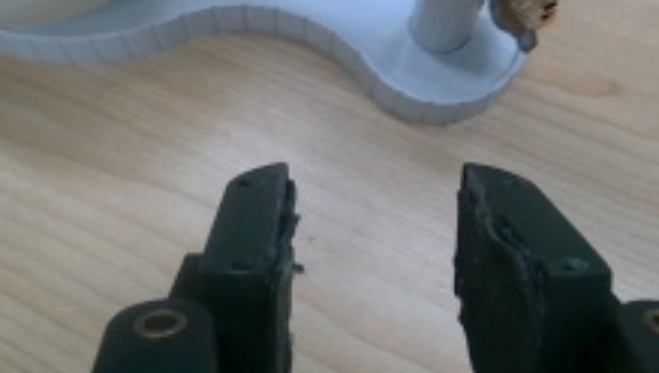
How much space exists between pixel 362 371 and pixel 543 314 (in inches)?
5.04

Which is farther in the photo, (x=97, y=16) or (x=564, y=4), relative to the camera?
(x=564, y=4)

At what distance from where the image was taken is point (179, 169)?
0.693 ft

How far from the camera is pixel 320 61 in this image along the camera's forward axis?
0.223 metres

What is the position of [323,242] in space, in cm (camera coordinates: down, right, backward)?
(1.7, -0.2, -20.6)

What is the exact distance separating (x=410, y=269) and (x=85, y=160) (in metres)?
0.110

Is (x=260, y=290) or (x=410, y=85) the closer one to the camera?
(x=260, y=290)

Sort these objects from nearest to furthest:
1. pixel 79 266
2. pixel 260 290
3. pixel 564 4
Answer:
pixel 260 290 → pixel 79 266 → pixel 564 4

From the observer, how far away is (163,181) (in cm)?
21.0

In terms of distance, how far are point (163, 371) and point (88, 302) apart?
0.150 meters

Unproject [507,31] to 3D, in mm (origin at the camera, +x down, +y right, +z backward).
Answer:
(-48, 55, -201)

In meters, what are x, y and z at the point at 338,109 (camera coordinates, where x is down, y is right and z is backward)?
(-0.026, 0.003, -0.218)

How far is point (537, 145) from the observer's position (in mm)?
217

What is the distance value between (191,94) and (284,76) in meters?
0.032

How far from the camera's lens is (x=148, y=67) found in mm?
221

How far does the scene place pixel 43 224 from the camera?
205mm

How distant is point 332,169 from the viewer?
21.3 centimetres

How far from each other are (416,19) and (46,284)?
141 mm

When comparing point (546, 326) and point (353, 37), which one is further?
point (353, 37)

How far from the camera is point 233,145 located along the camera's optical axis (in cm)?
21.4

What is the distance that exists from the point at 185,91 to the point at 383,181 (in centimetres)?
7.3

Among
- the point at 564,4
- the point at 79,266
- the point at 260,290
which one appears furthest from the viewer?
the point at 564,4

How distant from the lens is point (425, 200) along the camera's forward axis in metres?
0.211
